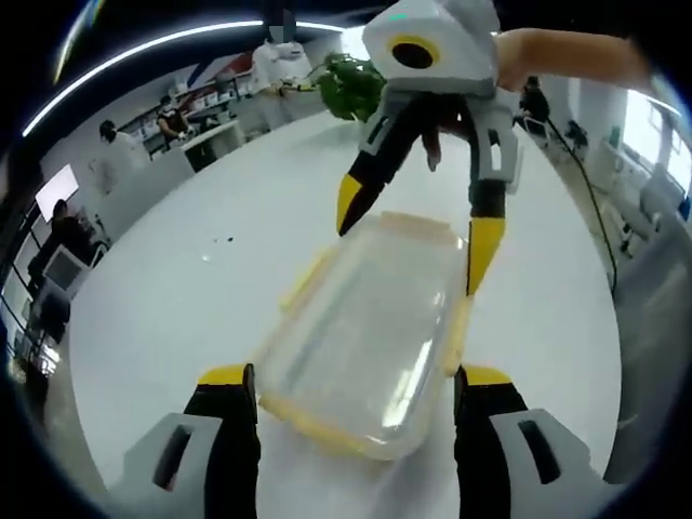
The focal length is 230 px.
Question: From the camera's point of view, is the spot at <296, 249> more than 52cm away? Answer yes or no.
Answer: No.

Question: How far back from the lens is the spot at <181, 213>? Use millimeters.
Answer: Close to 459mm.

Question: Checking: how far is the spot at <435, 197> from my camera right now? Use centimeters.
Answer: Looks like 34.5cm.

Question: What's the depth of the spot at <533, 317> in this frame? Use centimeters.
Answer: About 17.9cm from the camera.

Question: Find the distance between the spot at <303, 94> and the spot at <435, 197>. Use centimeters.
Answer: The distance is about 127.0cm.

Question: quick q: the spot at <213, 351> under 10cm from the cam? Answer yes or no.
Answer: No.

